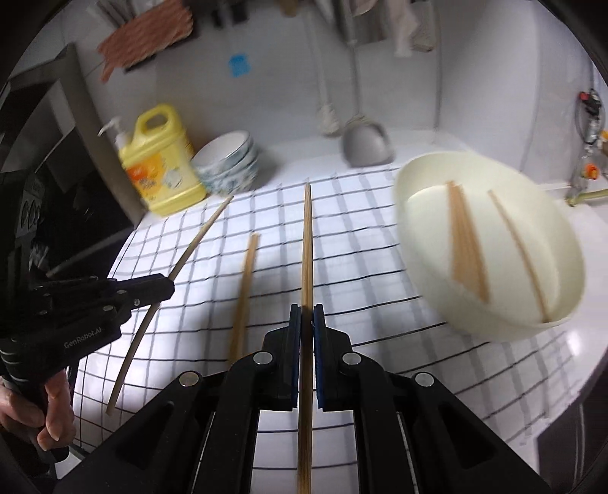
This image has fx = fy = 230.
* **the spot at (463, 121) rearward offset from the spot at (435, 387):** 286 mm.
* **the spot at (229, 237) rearward offset from the spot at (272, 297):** 80 mm.
* **the spot at (302, 136) rearward offset from the spot at (354, 342):** 226 mm.
* **depth to the spot at (127, 154):** 308 mm.
* **Distance (the spot at (463, 121), the spot at (272, 297)):** 509 mm.
* **the spot at (229, 237) to the spot at (127, 154) dist:** 270 mm.
